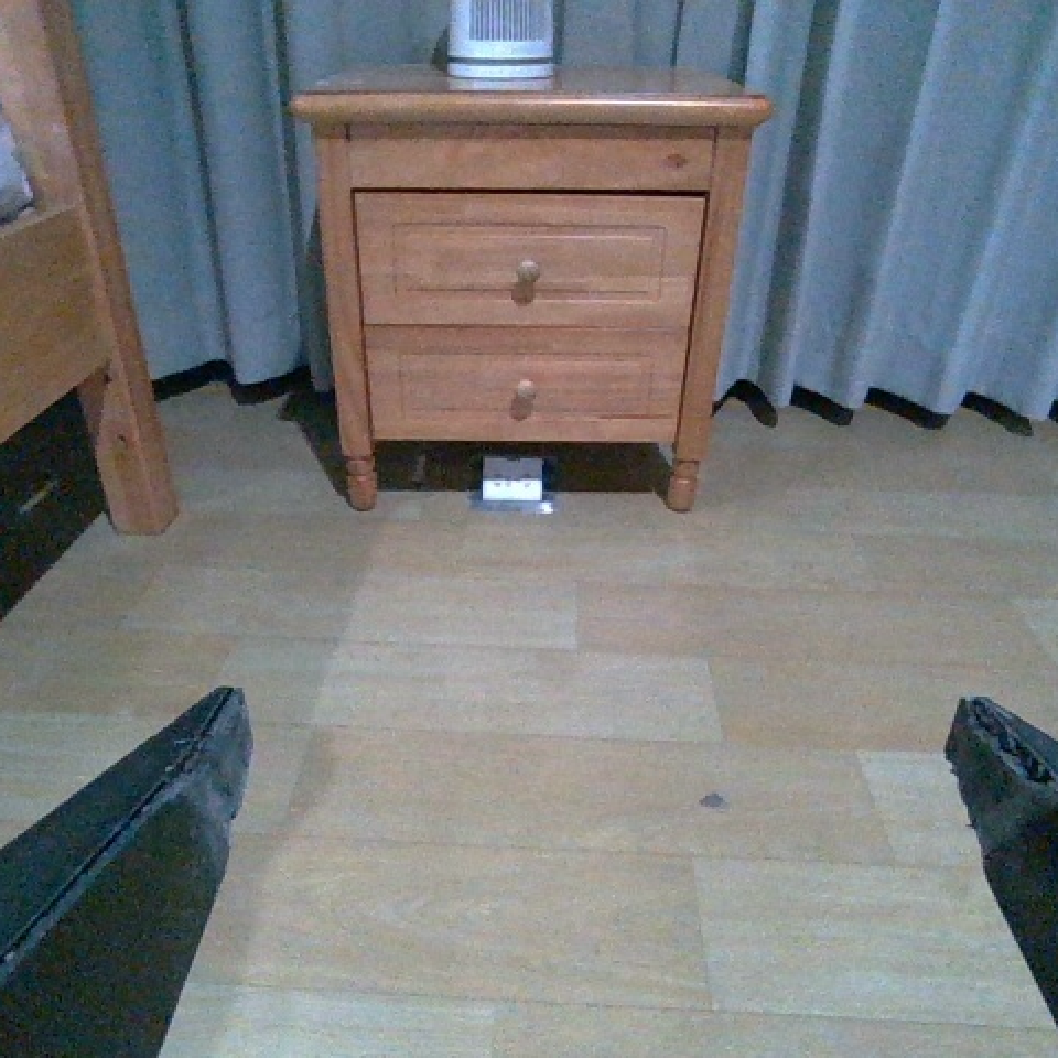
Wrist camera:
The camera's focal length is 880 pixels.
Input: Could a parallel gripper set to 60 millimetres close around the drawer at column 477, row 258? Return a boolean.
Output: false
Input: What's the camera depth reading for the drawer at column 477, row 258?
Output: approx. 973 millimetres
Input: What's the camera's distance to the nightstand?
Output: approx. 960 millimetres
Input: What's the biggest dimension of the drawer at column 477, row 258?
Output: approx. 371 millimetres
